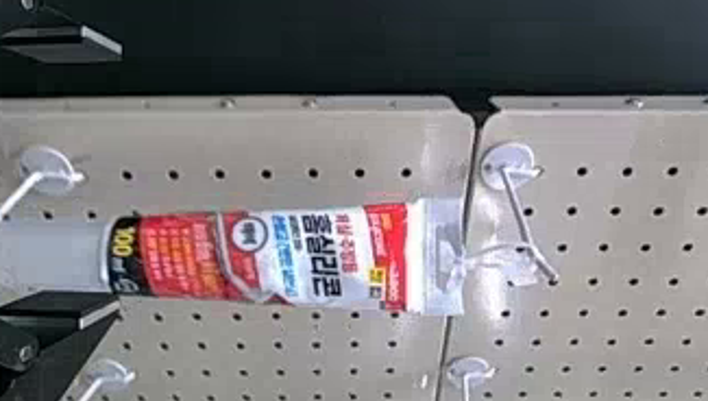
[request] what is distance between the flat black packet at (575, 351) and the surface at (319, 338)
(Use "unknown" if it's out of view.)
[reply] unknown
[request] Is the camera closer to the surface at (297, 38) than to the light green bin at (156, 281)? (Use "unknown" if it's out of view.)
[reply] unknown
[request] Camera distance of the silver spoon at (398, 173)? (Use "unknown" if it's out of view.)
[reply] unknown
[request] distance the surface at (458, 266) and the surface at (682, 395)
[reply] 317 millimetres.
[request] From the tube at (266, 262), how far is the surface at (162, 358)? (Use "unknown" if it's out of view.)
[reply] 215 millimetres.
